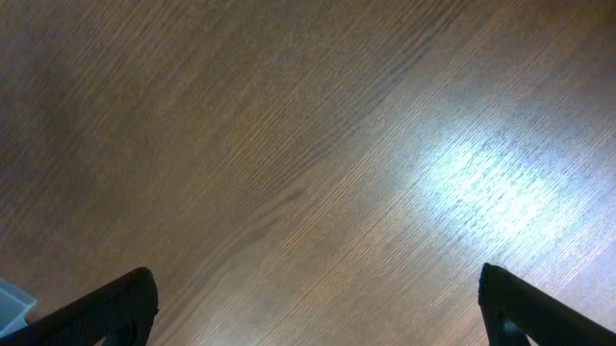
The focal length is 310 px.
camera range to pixel <104, 53>: 252 mm
pixel <451, 311> observed depth: 321 mm
3D distance between pixel <390, 232> and pixel <83, 230>: 282 mm
viewer distance to pixel <83, 230>: 277 mm
pixel <70, 318> depth: 64 mm
d(pixel <20, 134>, pixel <451, 311>): 433 mm
pixel <337, 144> z-depth: 280 mm
